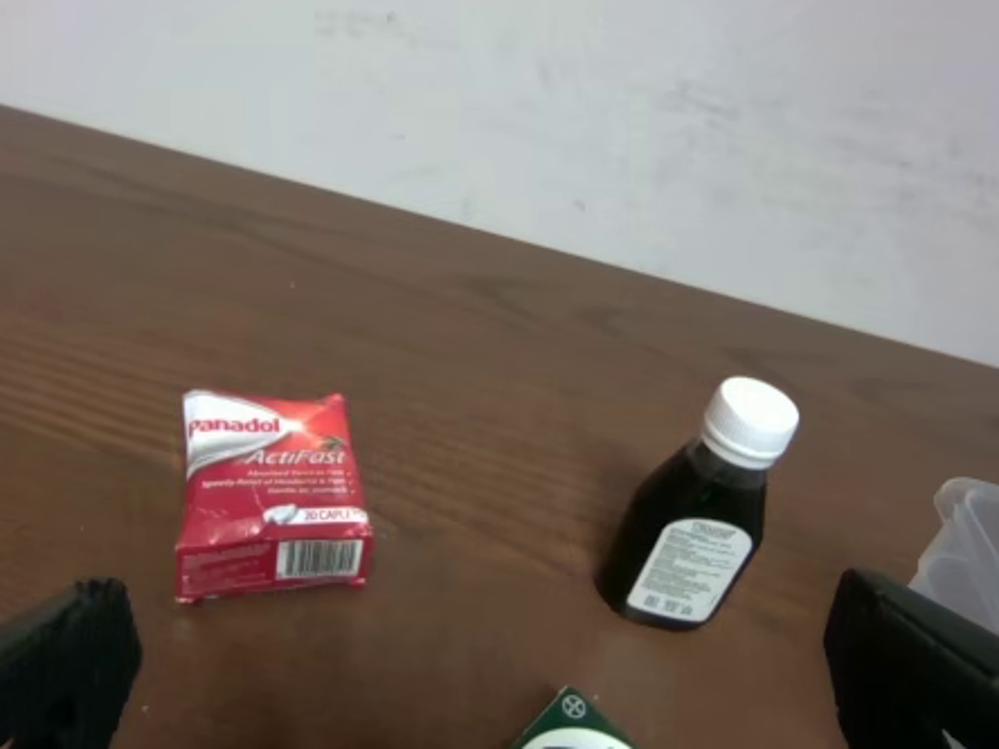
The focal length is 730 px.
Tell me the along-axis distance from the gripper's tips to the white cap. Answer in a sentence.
That'd be 14.9 centimeters.
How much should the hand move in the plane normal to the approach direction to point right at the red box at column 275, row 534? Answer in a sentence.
Go 6.8 centimeters left and 10.4 centimeters down.
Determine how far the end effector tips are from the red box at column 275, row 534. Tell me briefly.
18.6 centimeters away.
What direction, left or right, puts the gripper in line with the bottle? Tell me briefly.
Going by the photo, right.
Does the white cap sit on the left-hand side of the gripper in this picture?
no
